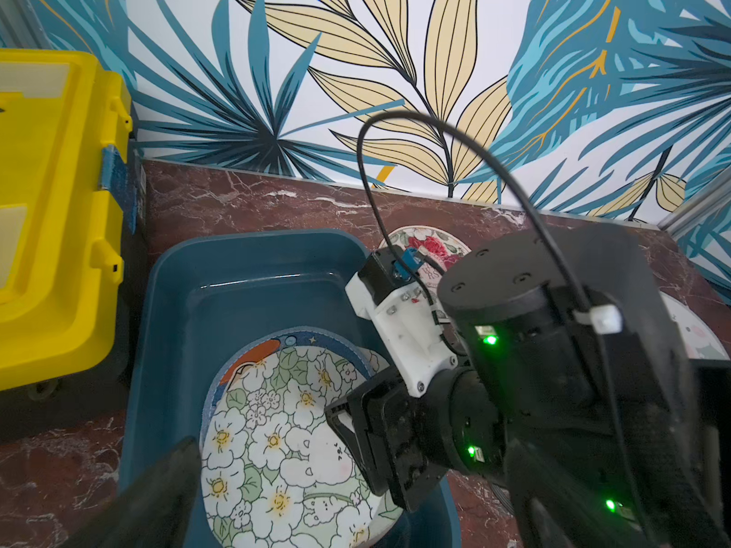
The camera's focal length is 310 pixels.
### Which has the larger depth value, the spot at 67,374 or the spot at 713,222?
spot at 713,222

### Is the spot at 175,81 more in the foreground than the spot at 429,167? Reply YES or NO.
YES.

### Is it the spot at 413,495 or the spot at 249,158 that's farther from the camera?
spot at 249,158

